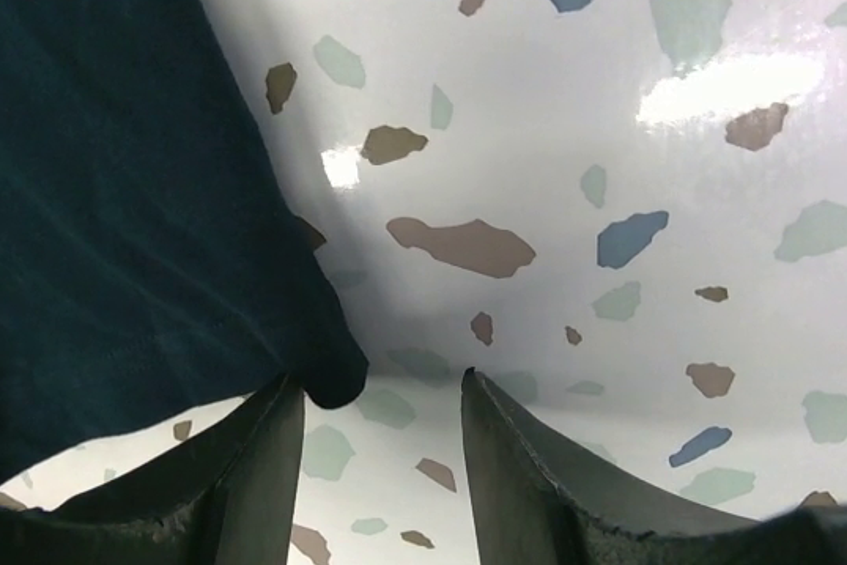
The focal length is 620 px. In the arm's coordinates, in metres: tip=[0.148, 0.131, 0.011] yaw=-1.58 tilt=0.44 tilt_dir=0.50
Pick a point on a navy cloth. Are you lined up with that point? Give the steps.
Navy cloth: at (93, 263)
Going straight down, the gripper lands at: (387, 373)
Error right in the picture ≈ -0.068 m
Error up in the picture ≈ 0.028 m
Picture right, in the arm's axes = (cos(yaw), sin(yaw)) = (cos(-1.58), sin(-1.58)) = (-0.009, -1.000)
Picture up, in the arm's axes = (-sin(yaw), cos(yaw)) = (1.000, -0.009)
Move = error right * picture right + error up * picture up = -0.068 * (-0.009, -1.000) + 0.028 * (1.000, -0.009) = (0.029, 0.068) m
New position = tip + move = (0.148, 0.131) + (0.029, 0.068) = (0.177, 0.199) m
Length of the move = sqrt(0.029^2 + 0.068^2) = 0.074 m
Lined up (within 0.02 m)? 0.074 >= 0.02, so no
